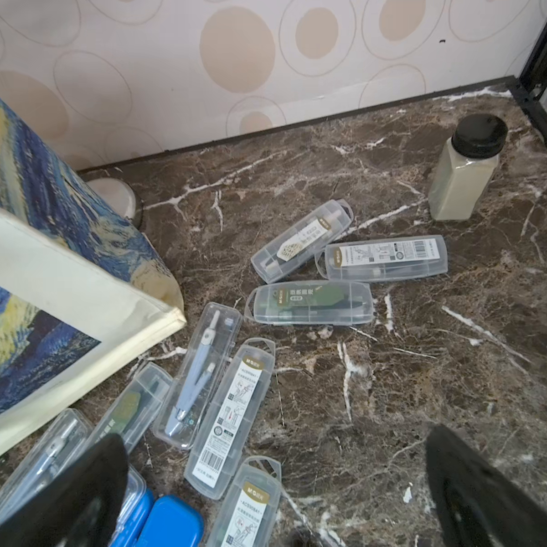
Which side should I shove the bottle at pixel (469, 156) from, left or right, so it slides out of the frame across the more distant side edge?
right

Which side of the bottle at pixel (469, 156) is its near side to the gripper, right or left, as the camera sees it?
left

